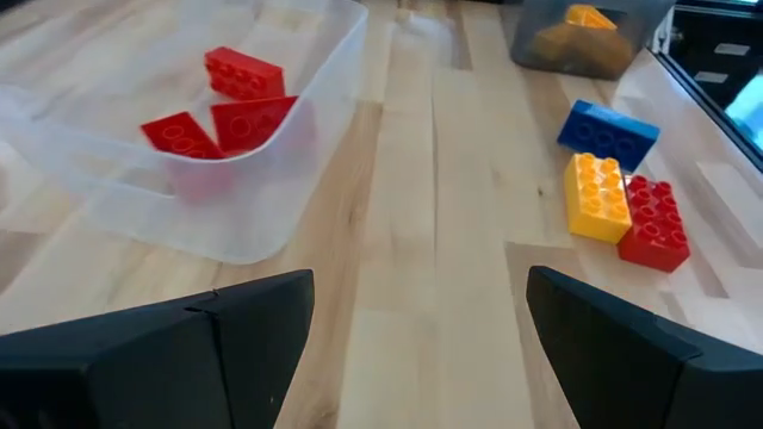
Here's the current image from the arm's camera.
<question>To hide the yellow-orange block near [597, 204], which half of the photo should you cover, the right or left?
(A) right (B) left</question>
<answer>(A)</answer>
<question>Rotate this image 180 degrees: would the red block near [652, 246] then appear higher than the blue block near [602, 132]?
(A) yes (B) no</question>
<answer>(A)</answer>
